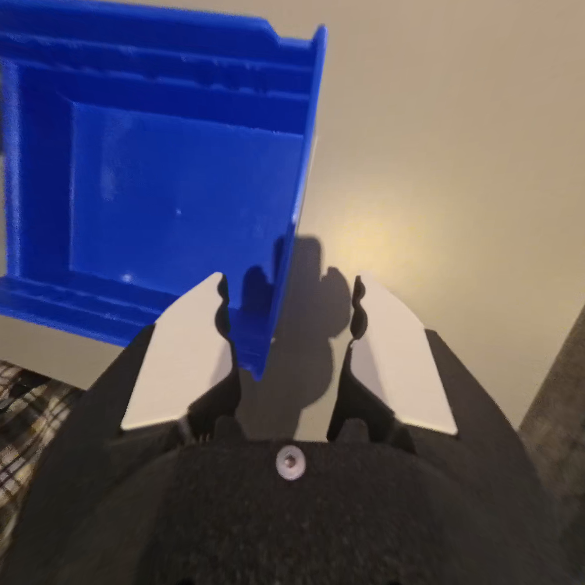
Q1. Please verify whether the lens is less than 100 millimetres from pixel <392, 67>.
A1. No.

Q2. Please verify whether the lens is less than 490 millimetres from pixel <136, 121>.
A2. Yes.

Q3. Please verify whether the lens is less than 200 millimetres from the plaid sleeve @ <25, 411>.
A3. No.

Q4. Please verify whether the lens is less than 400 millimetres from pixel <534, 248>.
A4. Yes.

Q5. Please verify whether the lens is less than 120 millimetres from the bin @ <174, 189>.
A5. No.

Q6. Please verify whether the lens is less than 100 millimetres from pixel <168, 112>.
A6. No.

